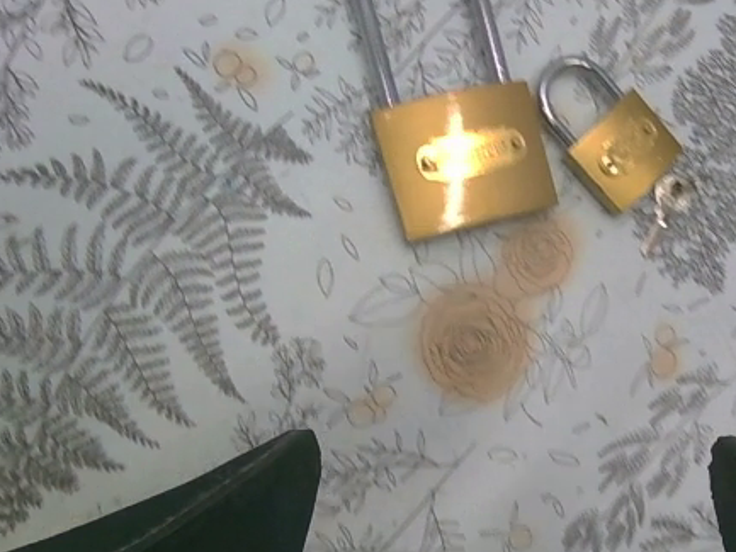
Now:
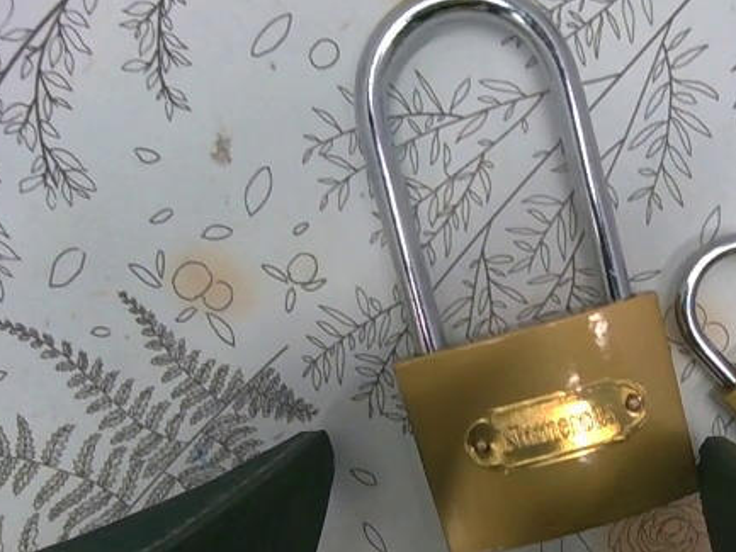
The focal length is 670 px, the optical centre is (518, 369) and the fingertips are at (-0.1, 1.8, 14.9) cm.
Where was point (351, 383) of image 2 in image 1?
[334, 139]
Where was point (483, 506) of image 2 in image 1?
[427, 204]
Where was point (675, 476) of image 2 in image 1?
[542, 193]
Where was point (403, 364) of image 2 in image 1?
[376, 112]
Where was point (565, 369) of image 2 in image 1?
[477, 118]
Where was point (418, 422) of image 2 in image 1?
[386, 147]
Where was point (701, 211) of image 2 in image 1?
[549, 47]
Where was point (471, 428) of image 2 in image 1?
[420, 150]
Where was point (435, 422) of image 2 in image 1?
[397, 148]
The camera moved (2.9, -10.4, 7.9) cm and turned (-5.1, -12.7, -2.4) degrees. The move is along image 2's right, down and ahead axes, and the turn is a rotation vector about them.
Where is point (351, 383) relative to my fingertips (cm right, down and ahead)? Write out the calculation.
In image 1: (334, 139)
Lens distortion: small
With the camera's turn undone = (334, 139) rotated by (5.1, 12.7, 2.4) degrees = (494, 75)
Disparity in y = 75 - 383 = -308 px
Pixels from centre = 75 - 369 = -294 px
Depth = (focal length * move down - pixels from centre * move ahead) / disparity = (670 * (-10.4) - (-294) * 7.9) / (-308) = (-6968 - (-2322.6)) / (-308) = -4645.4 / (-308) = 15.1 cm
Right of the camera = (x - centre x) * depth / focal length = (351 - 518) * 15.1 / 670 = -3.8 cm
Down from the camera = (y - centre y) * depth / focal length = (383 - 369) * 15.1 / 670 = 0.3 cm
Offset = (right, down, depth) - fingertips = (-3.8, 0.3, 15.1) - (-0.1, 1.8, 14.9) = (-3.7, -1.5, 0.2) cm
Between the fingers? maybe
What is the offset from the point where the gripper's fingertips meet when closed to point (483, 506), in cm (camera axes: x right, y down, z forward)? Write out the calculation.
In image 1: (427, 204)
Lens distortion: small
With the camera's turn undone = (427, 204) rotated by (5.1, 12.7, 2.4) degrees = (584, 139)
Disparity in y = 139 - 506 = -367 px
Pixels from centre = 139 - 369 = -230 px
Depth = (focal length * move down - pixels from centre * move ahead) / disparity = (670 * (-10.4) - (-230) * 7.9) / (-367) = (-6968 - (-1817)) / (-367) = -5151 / (-367) = 14.0 cm
Right of the camera = (x - centre x) * depth / focal length = (483 - 518) * 14.0 / 670 = -0.7 cm
Down from the camera = (y - centre y) * depth / focal length = (506 - 369) * 14.0 / 670 = 2.9 cm
Offset = (right, down, depth) - fingertips = (-0.7, 2.9, 14.0) - (-0.1, 1.8, 14.9) = (-0.6, 1.1, -0.9) cm
Between the fingers? yes
